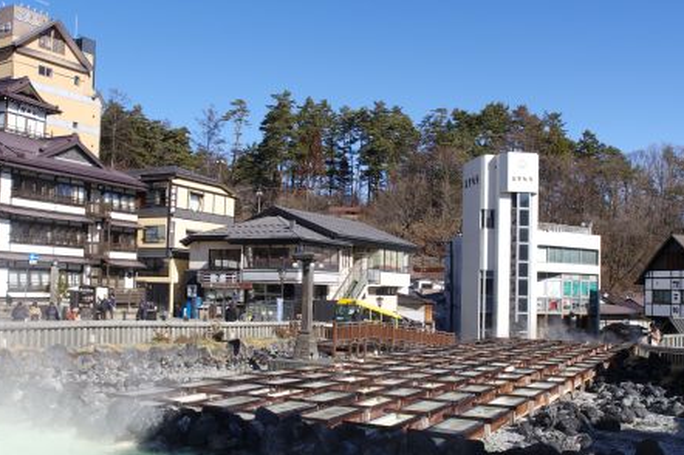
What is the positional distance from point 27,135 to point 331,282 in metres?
22.5

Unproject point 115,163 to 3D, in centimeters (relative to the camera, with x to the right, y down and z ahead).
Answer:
(-2087, -592, 6292)

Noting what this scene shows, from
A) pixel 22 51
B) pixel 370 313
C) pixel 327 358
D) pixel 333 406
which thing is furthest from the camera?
pixel 22 51

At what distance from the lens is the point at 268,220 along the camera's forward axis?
44.3 meters

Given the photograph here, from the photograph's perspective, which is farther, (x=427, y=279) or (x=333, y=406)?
(x=427, y=279)

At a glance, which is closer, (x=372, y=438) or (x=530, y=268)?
(x=372, y=438)

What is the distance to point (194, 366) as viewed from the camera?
90.1 ft

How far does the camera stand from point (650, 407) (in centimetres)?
2197

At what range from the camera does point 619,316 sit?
54182 millimetres

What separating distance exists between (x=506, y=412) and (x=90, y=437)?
8.89 meters

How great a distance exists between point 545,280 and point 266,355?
27942 mm

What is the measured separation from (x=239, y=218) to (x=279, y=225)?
21750 millimetres

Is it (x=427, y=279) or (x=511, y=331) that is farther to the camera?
(x=427, y=279)

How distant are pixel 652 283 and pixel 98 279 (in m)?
39.5

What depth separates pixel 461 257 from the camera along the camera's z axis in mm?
44257

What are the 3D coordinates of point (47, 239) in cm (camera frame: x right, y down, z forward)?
(-1663, 65, 3819)

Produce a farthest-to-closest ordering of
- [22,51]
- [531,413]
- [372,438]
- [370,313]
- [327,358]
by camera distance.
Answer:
[22,51]
[370,313]
[327,358]
[531,413]
[372,438]

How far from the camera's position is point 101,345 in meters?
26.4

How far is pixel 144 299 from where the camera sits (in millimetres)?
42808

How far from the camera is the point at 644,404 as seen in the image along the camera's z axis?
22203 millimetres

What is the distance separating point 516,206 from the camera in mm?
41550

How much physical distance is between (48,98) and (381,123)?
1216 inches

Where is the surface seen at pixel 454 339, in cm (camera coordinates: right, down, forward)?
(608, 611, 3788)
